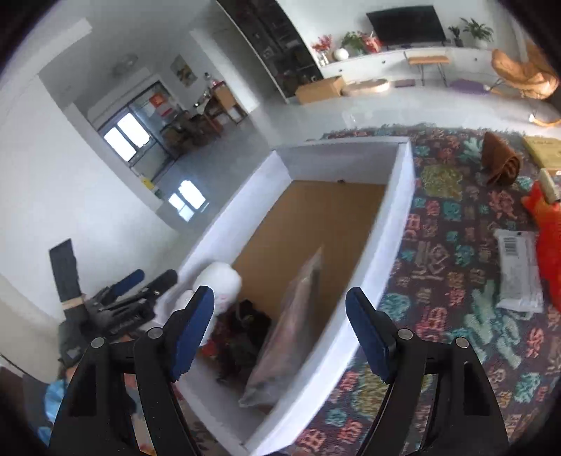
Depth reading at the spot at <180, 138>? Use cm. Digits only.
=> 420.1
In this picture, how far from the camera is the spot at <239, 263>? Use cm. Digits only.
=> 42.2
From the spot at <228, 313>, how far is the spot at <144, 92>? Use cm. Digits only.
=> 592.3
